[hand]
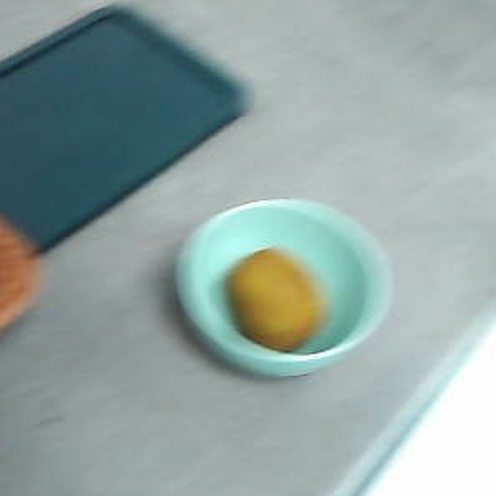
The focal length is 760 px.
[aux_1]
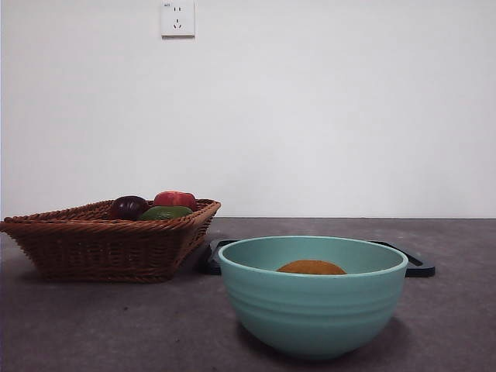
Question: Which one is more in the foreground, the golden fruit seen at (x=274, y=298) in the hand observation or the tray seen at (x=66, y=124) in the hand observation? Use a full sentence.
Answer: For the golden fruit seen at (x=274, y=298) in the hand observation versus the tray seen at (x=66, y=124) in the hand observation, closer to the camera is the golden fruit.

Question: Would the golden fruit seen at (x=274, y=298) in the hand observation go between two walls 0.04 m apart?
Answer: No

